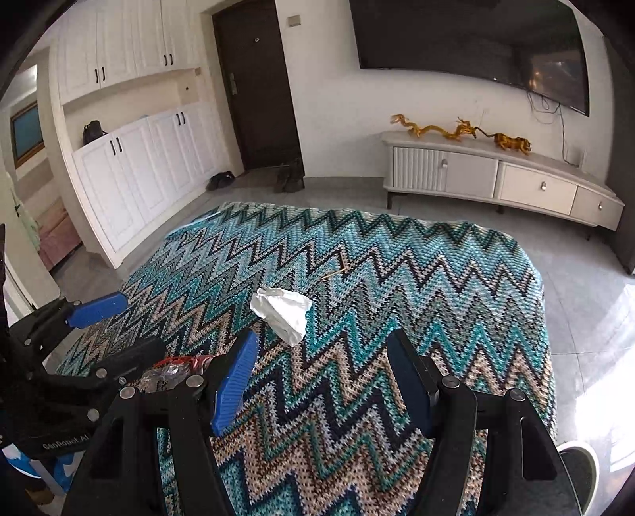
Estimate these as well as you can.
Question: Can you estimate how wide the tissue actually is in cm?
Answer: 5.1 cm.

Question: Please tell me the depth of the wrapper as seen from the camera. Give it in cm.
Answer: 17.8 cm.

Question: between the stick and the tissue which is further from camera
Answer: The stick.

